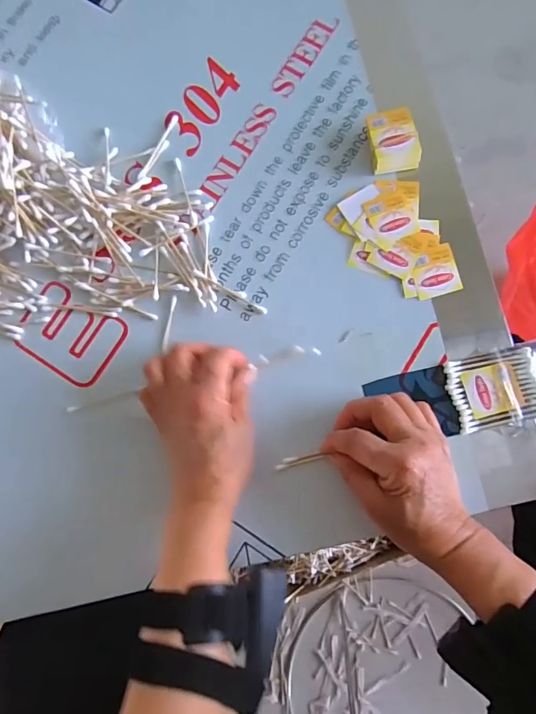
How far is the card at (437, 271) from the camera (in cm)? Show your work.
Edge pixels: (432, 248), (446, 294)
Physical size ≈ 4.3 cm
Apparent size = √((446 − 432)² + (294 − 248)²) = 48 px
Focal length ≈ 450 px
Distance from the camera = focal length × physical size ÷ apparent size = 450 × 4.3 ÷ 48 = 40.3 cm
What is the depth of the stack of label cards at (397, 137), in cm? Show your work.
Edge pixels: (388, 109), (400, 172)
Physical size ≈ 5.8 cm
Apparent size = √((400 − 388)² + (172 − 109)²) = 64 px
Distance from the camera = focal length × physical size ÷ apparent size = 450 × 5.8 ÷ 64 = 40.8 cm
